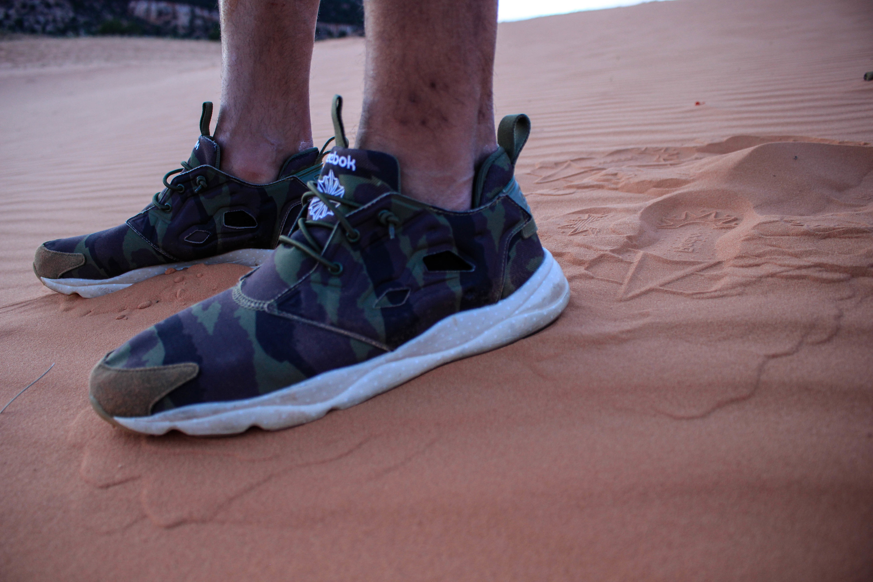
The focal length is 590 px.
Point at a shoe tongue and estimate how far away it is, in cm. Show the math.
Location: (354, 178)
Edges: (309, 203), (396, 161)
Size in pixels = sqrt((396 - 309)^2 + (203 - 161)^2) = 97 px
True size: about 5.6 cm
Depth = focal length * true size / size in pixels = 590 * 5.6 / 97 = 34.1 cm
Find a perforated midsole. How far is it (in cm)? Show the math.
Location: (376, 369)
Edges: (121, 425), (568, 296)
Size in pixels = sqrt((568 - 121)^2 + (425 - 296)^2) = 465 px
True size: about 26.6 cm
Depth = focal length * true size / size in pixels = 590 * 26.6 / 465 = 33.8 cm
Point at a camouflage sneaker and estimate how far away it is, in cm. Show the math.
Location: (345, 303)
Edges: (100, 415), (530, 220)
Size in pixels = sqrt((530 - 100)^2 + (415 - 220)^2) = 472 px
True size: about 26.9 cm
Depth = focal length * true size / size in pixels = 590 * 26.9 / 472 = 33.6 cm
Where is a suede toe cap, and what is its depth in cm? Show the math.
Location: (134, 387)
Edges: (90, 397), (199, 371)
Size in pixels = sqrt((199 - 90)^2 + (397 - 371)^2) = 112 px
True size: about 5.8 cm
Depth = focal length * true size / size in pixels = 590 * 5.8 / 112 = 30.6 cm
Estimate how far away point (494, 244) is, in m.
0.370
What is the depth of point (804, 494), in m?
0.255
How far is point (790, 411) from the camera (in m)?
0.294
